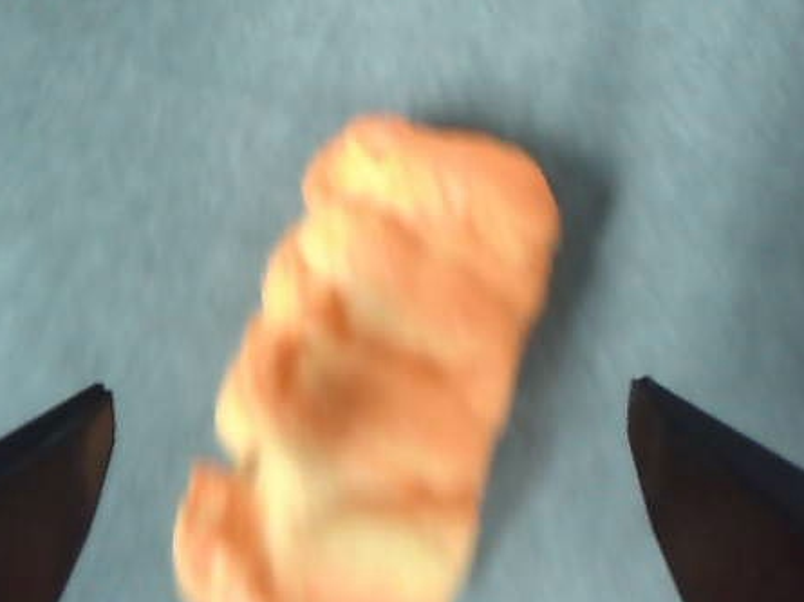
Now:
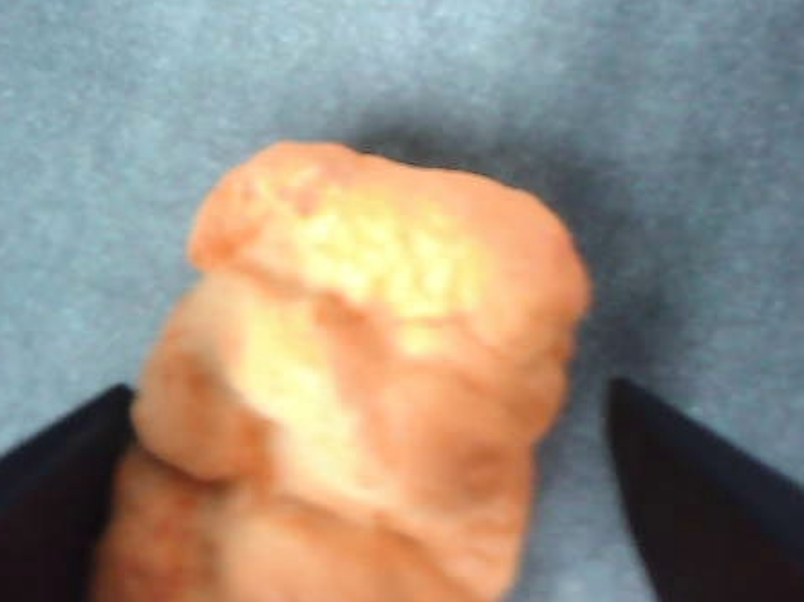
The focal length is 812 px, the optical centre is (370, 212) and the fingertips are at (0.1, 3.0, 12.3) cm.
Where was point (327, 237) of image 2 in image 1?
[391, 178]
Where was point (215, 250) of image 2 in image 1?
[320, 192]
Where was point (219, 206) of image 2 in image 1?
[324, 162]
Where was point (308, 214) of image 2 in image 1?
[379, 163]
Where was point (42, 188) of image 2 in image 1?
[207, 167]
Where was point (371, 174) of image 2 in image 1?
[420, 138]
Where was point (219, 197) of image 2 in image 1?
[325, 156]
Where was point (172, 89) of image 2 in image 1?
[298, 100]
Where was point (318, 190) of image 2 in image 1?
[387, 148]
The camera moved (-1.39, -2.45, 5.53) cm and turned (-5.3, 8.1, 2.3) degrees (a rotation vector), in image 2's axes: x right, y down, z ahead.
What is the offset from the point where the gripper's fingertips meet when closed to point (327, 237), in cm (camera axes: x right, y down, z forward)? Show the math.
Match in image 1: (391, 178)
Lens distortion: small
Without the rotation = (391, 178) rotated by (5.3, -8.1, -2.3) degrees = (272, 103)
Disparity in y = 103 - 237 = -134 px
Pixels from centre = 103 - 212 = -109 px
Depth = (focal length * move down - pixels from centre * move ahead) / disparity = (812 * (-2.45) - (-109) * 5.53) / (-134) = (-1989.4 - (-602.77)) / (-134) = -1386.63 / (-134) = 10.3 cm
Right of the camera = (x - centre x) * depth / focal length = (327 - 370) * 10.3 / 812 = -0.5 cm
Down from the camera = (y - centre y) * depth / focal length = (237 - 212) * 10.3 / 812 = 0.3 cm
Offset = (right, down, depth) - fingertips = (-0.5, 0.3, 10.3) - (0.1, 3.0, 12.3) = (-0.6, -2.7, -2.0) cm
If I closed now, would that point be between the fingertips? no
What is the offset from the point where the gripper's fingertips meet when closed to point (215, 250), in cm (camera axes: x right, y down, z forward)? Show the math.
Match in image 1: (320, 192)
Lens distortion: small
Without the rotation = (320, 192) rotated by (5.3, -8.1, -2.3) degrees = (200, 120)
Disparity in y = 120 - 250 = -130 px
Pixels from centre = 120 - 212 = -92 px
Depth = (focal length * move down - pixels from centre * move ahead) / disparity = (812 * (-2.45) - (-92) * 5.53) / (-130) = (-1989.4 - (-508.76)) / (-130) = -1480.64 / (-130) = 11.4 cm
Right of the camera = (x - centre x) * depth / focal length = (215 - 370) * 11.4 / 812 = -2.2 cm
Down from the camera = (y - centre y) * depth / focal length = (250 - 212) * 11.4 / 812 = 0.5 cm
Offset = (right, down, depth) - fingertips = (-2.2, 0.5, 11.4) - (0.1, 3.0, 12.3) = (-2.3, -2.5, -0.9) cm
If I closed now, would that point be between the fingertips? no
